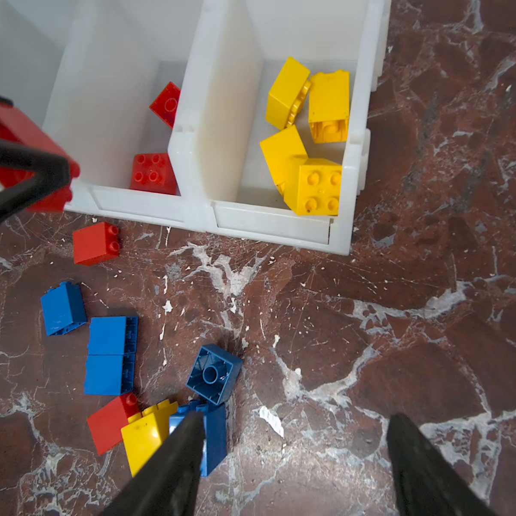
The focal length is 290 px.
Sharing only one half of the picture, left or right, which half would mostly show the blue lego at [62, 305]?
(A) left (B) right
(A)
To crop this photo so the yellow square plastic brick at [292, 84] stays in but the blue lego at [62, 305] is cut off, which side should I trim from, left or right?
(A) left (B) right
(A)
After mirroring the image top-to-bottom, which would appear higher, the blue lego at [62, 305] or the yellow square plastic brick at [292, 84]?
(A) the yellow square plastic brick (B) the blue lego
(B)
